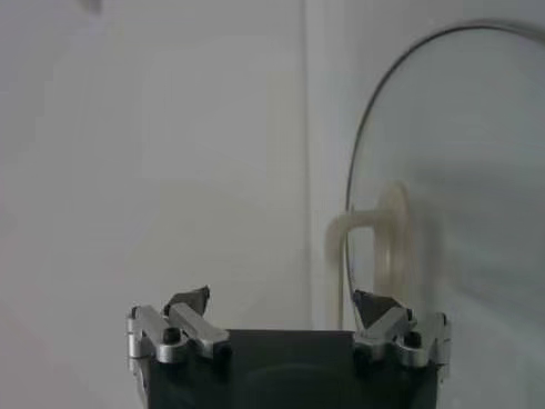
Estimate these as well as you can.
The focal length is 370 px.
Q: what depth is the cover @ <500, 222> at
A: 16.9 cm
Q: Depth of pixel <355, 178> from the viewer?
A: 33.1 cm
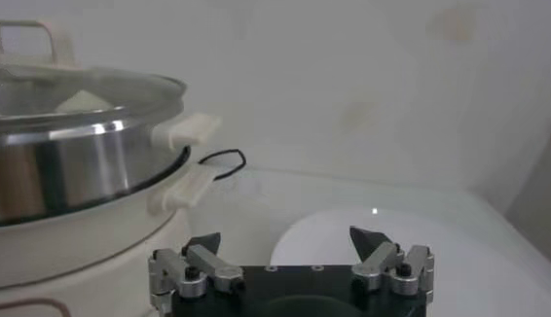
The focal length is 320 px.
Q: what depth is the steamer @ <55, 173> at
A: 22.1 cm
Q: Depth of pixel <276, 291> from the viewer?
A: 14.3 cm
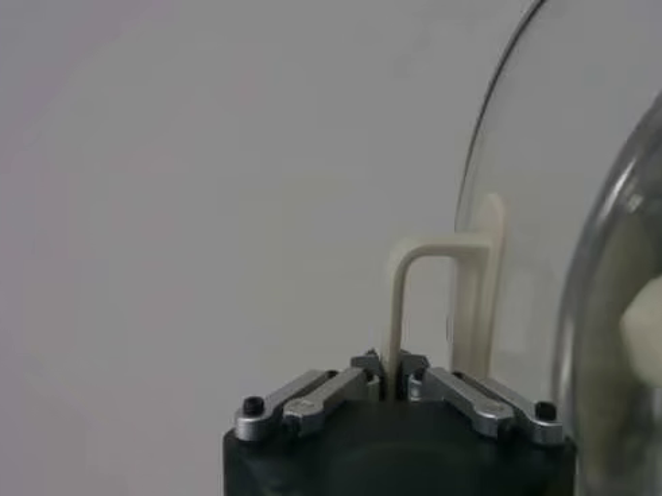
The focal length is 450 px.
Q: what depth is pixel <337, 150> at
A: 49.4 cm
Q: Depth of pixel <258, 152> from the viewer?
A: 50.1 cm
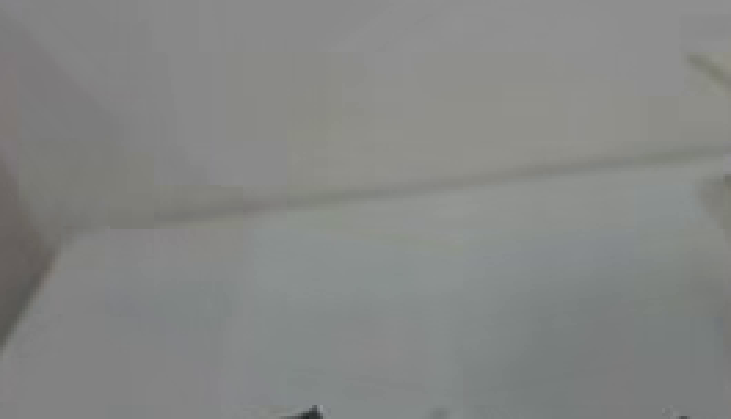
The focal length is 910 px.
Q: what depth is pixel <710, 376> at
A: 44.4 cm
Q: Depth of pixel <522, 241> from the viewer?
A: 58.9 cm
